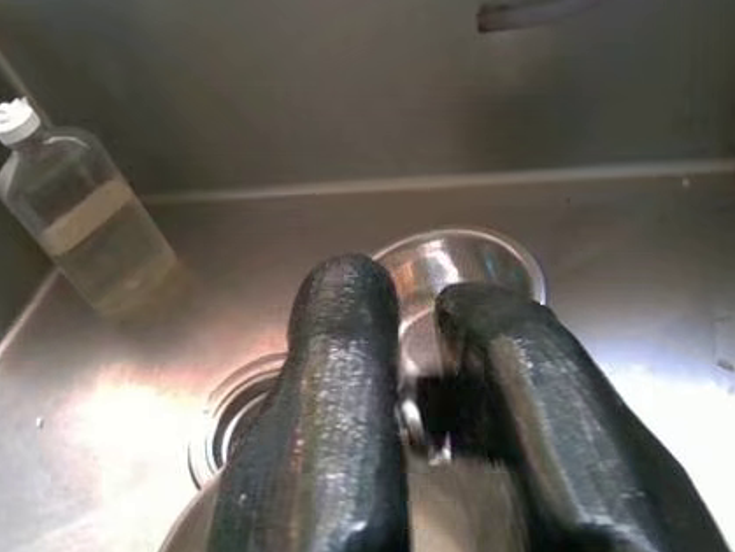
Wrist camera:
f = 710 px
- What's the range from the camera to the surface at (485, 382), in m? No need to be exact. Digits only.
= 0.07
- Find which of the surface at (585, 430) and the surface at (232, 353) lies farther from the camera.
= surface at (232, 353)
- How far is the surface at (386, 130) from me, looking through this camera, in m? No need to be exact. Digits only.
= 0.50
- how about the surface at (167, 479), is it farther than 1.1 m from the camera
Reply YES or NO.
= NO.
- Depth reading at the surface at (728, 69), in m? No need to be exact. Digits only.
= 0.39
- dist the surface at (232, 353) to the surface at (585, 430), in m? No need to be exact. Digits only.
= 0.44
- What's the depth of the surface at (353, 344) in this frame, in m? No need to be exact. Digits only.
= 0.07
